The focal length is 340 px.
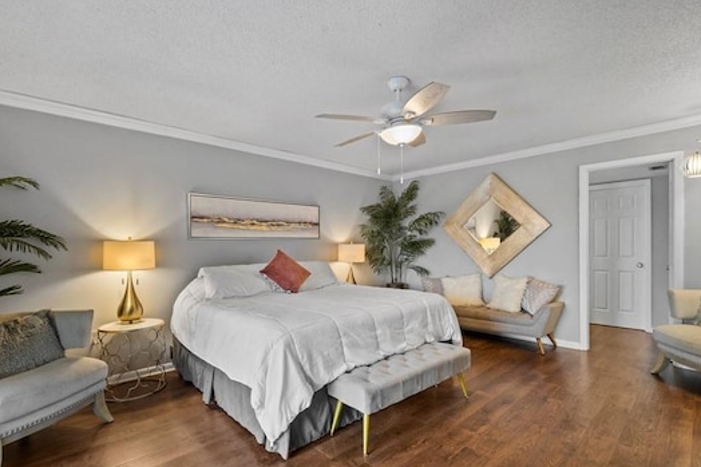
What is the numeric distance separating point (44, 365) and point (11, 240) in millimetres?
1125

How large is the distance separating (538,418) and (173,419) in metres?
2.67

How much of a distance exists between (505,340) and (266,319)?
3504mm

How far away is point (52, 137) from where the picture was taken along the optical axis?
289 cm

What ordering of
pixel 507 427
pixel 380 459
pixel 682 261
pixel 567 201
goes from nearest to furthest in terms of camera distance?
pixel 380 459, pixel 507 427, pixel 682 261, pixel 567 201

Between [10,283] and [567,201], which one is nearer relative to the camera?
[10,283]

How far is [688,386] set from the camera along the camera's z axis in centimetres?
299

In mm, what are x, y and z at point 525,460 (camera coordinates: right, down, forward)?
(1014, 1331, 1952)

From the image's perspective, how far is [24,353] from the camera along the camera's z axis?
2.05 meters

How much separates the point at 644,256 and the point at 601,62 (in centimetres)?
390

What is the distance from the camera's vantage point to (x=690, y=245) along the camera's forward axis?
345cm

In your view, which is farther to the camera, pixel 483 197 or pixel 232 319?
pixel 483 197

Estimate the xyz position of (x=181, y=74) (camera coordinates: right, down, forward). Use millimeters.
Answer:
(-1200, -1116, 2423)

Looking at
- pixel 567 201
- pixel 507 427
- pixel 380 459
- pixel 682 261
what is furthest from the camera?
pixel 567 201

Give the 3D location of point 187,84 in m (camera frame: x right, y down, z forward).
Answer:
(-1.24, -1.12, 2.59)

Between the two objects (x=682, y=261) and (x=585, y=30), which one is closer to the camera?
(x=585, y=30)

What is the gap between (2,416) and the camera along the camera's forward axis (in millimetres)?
1675

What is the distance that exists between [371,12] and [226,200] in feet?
9.03

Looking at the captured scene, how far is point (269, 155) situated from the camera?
437 centimetres

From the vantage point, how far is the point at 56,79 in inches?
97.3

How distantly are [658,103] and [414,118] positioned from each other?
2323 millimetres

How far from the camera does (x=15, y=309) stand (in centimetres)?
264

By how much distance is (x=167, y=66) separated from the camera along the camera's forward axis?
231 cm
